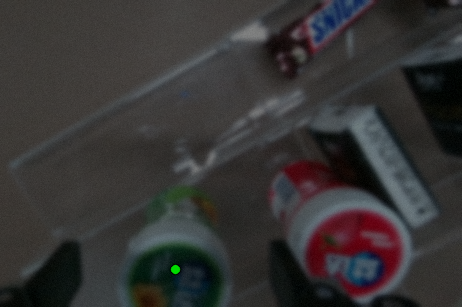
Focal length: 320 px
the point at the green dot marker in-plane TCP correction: 1 millimetre left and 10 millimetres down
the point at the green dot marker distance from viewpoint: 151 millimetres
